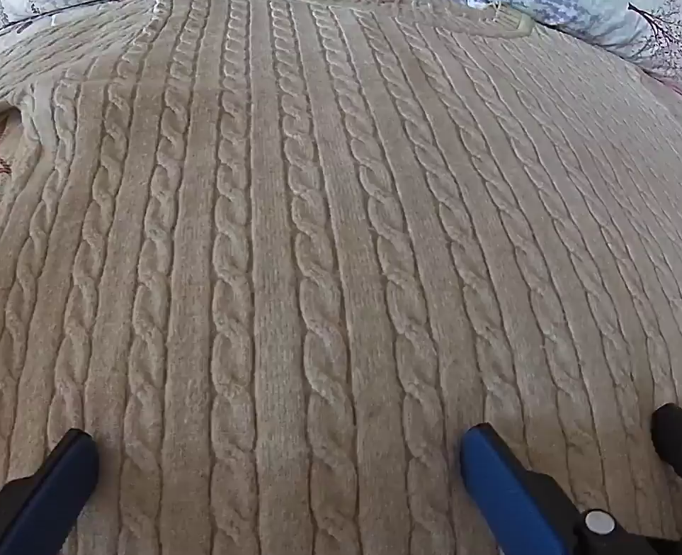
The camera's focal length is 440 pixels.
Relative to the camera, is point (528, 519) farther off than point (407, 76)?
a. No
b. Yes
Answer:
a. No
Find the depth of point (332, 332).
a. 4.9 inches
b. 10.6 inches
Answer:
a. 4.9 inches
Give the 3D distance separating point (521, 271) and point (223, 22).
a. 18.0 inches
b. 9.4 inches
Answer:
b. 9.4 inches
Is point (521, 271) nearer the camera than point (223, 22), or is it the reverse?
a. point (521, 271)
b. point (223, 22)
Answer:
a. point (521, 271)
